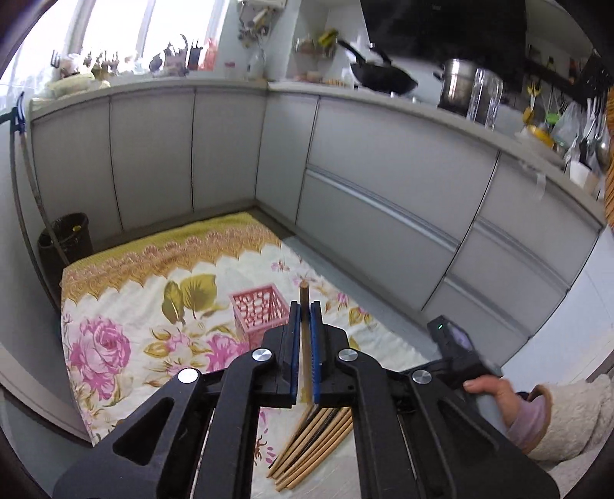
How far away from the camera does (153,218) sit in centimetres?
100.0

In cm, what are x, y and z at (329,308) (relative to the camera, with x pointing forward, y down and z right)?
(48.3, 12.1, 4.6)

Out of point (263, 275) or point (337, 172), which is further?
point (337, 172)

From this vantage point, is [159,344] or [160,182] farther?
[160,182]

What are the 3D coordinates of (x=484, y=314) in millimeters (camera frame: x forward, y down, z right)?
(621, 218, 608)

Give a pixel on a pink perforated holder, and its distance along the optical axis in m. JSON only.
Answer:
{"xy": [258, 311], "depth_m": 0.384}

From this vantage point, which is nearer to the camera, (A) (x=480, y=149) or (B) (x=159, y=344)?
(B) (x=159, y=344)

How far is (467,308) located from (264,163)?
47.35 inches

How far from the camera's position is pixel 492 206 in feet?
1.736

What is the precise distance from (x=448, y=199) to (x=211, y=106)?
3.502ft

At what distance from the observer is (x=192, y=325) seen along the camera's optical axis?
38.4 cm

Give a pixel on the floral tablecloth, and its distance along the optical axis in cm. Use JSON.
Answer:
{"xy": [127, 307], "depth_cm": 36.3}

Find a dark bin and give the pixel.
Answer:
(65, 237)

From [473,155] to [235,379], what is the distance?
2.487 ft

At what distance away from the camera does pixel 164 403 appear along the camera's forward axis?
4.8 cm

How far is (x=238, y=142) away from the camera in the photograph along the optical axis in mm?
1121

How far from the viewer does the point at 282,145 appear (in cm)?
110.3

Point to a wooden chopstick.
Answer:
[305,329]

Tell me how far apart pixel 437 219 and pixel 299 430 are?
69.9 centimetres

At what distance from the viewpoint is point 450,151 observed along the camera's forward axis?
57.6 cm

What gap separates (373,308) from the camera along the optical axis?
0.941 meters
